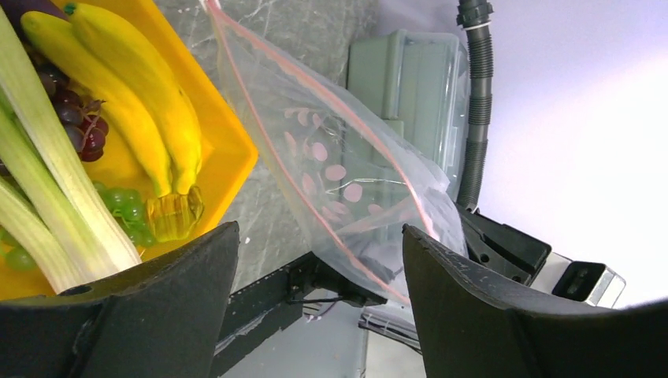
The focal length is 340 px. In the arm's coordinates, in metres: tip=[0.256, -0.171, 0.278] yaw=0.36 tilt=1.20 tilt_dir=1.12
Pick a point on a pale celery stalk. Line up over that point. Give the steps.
Pale celery stalk: at (21, 222)
Going straight down, the gripper lands at: (91, 189)
Offset right in the image ~ -0.038 m
Offset up in the image ~ -0.015 m
Image right, in the arm's axes = (cos(yaw), sin(yaw)) = (cos(0.36), sin(0.36)) = (0.936, 0.352)
Image up, in the arm's axes = (-sin(yaw), cos(yaw)) = (-0.352, 0.936)
Move = offset right * image right + offset up * image up = -0.038 * (0.936, 0.352) + (-0.015) * (-0.352, 0.936) = (-0.030, -0.027) m
Goal = tip + move = (0.256, -0.171) + (-0.030, -0.027) = (0.226, -0.198) m
Length of the move = sqrt((-0.030)**2 + (-0.027)**2) = 0.040 m
Lined up before the move (within 0.02 m)? 0.040 >= 0.02, so no
